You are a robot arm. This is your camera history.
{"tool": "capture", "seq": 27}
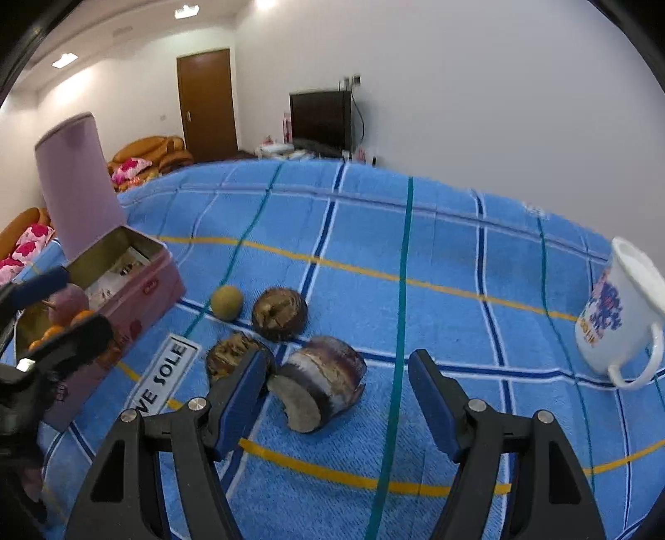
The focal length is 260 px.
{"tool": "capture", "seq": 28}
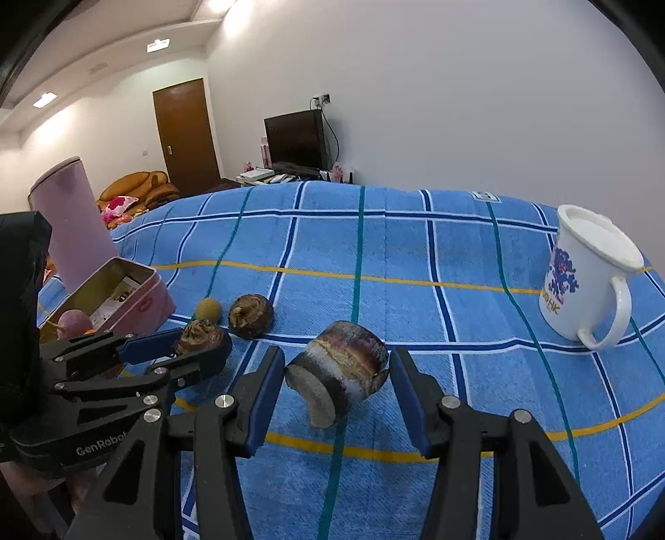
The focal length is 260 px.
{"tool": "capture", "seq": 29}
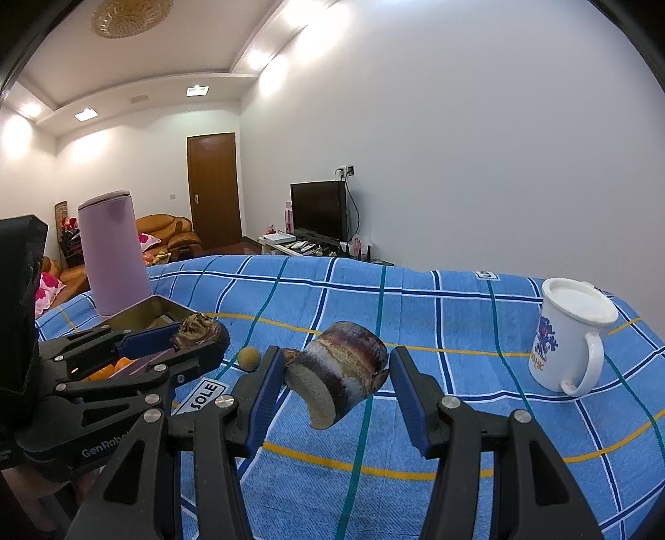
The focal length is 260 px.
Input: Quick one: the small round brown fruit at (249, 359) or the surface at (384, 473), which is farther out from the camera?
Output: The small round brown fruit at (249, 359) is more distant.
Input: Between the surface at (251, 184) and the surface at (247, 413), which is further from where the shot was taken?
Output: My answer is the surface at (251, 184).
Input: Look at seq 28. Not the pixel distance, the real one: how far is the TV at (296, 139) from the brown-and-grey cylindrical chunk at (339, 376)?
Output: Close to 192.4 centimeters.
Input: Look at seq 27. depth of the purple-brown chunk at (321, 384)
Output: 11.3 centimeters from the camera.
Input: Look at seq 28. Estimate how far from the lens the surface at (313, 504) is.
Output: About 9.8 centimeters.
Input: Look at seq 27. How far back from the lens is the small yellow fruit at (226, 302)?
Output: Estimated at 17.7 centimeters.
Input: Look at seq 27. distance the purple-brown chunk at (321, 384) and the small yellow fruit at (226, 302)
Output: About 10.4 centimeters apart.
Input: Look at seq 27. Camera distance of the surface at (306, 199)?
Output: About 25.8 centimeters.
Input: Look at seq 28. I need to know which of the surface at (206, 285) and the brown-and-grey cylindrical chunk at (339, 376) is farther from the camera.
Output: That's the surface at (206, 285).
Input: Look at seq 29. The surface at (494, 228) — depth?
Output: About 101.9 centimeters.
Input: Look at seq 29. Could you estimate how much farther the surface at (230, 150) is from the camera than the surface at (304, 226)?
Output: 150.0 centimeters behind.
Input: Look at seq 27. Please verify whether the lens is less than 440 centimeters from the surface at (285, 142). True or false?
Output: true
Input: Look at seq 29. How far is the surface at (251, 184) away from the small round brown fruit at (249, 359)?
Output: I'd say 385.3 centimeters.
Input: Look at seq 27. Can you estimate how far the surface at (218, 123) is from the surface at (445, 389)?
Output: Somewhere around 449.3 centimeters.
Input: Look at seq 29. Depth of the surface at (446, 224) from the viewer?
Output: I'd estimate 124.4 centimeters.
